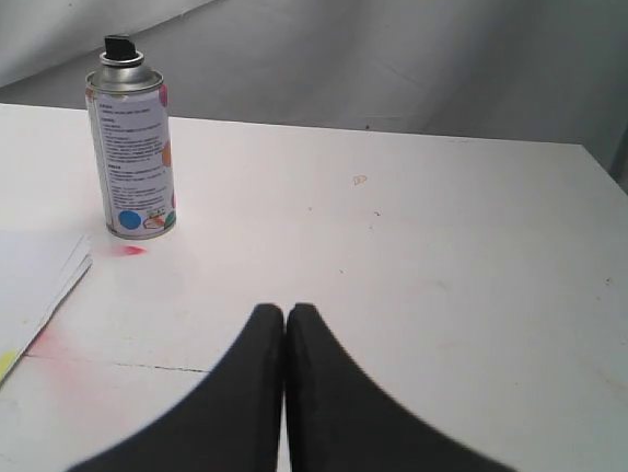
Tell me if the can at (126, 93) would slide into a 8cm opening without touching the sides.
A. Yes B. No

A

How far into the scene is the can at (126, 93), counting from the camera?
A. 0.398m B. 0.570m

A

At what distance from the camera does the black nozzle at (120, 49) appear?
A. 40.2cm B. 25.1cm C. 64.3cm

A

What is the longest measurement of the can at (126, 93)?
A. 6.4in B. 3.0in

A

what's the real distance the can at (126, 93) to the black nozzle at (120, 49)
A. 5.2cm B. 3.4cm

B

